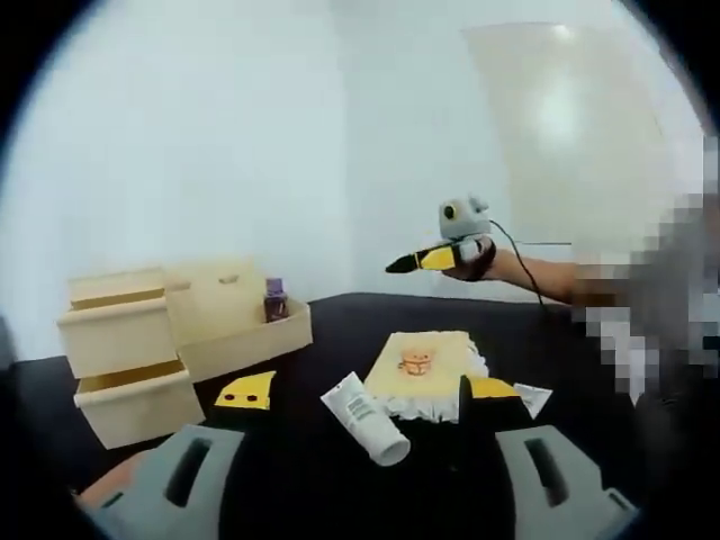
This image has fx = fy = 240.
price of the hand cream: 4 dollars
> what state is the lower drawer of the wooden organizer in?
the lower drawer is pulled open.
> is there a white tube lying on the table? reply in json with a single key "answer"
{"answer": "yes"}
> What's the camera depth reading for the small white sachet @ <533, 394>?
0.17m from the camera.
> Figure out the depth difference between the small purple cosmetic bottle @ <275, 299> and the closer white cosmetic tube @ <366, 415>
I'd say 0.19m.
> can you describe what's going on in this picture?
a gripper is facing a black table that has a wooden organizer with drawers, a white tube and a pale yellow item with a cartoon print on it. on the right, someone's arm reaches in holding another gripper-like device with a black and yellow tip. the walls behind are pale and plain.
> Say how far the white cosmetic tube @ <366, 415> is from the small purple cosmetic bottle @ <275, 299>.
0.24m
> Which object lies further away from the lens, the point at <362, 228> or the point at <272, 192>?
The point at <362, 228> is farther.
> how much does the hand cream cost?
4 dollars
